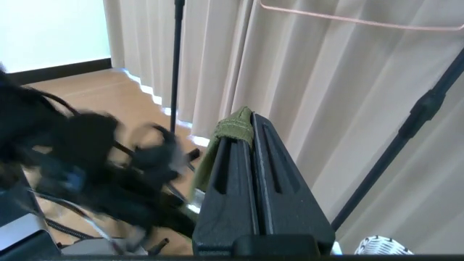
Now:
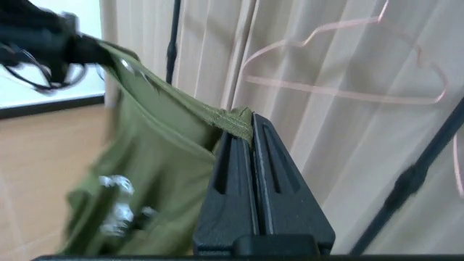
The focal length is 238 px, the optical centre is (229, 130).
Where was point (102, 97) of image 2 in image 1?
[109, 60]
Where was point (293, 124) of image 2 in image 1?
[306, 70]
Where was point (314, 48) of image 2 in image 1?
out of view
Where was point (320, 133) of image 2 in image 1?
[333, 78]
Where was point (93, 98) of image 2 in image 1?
[100, 62]
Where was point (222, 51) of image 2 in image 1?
out of view
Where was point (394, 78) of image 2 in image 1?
[416, 10]
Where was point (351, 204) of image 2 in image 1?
[362, 148]
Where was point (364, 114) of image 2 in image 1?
[380, 54]
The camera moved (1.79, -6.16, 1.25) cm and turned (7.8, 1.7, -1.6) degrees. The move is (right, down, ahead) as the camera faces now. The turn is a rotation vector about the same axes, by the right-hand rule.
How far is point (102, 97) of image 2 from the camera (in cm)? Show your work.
Match in image 1: (109, 60)
Lens distortion: small
Without the rotation = (109, 60) rotated by (-7.8, -1.7, 1.6) degrees = (105, 90)
Shift in y = 90 - 97 = -7 px, too small to triangulate
Estimated depth ≈ 186.0 cm
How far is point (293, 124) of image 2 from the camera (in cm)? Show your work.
Match in image 1: (306, 70)
Lens distortion: small
Without the rotation = (306, 70) rotated by (-7.8, -1.7, 1.6) degrees = (298, 106)
Shift in y = 106 - 124 = -18 px
Pixels from centre = 106 - 130 = -24 px
Depth = (focal length · move down - pixels from centre · move ahead) / shift = (238 · (-6.16) - (-24) · 1.25) / (-18) = (-1466.08 - (-30)) / (-18) = -1436.08 / (-18) = 79.8 cm
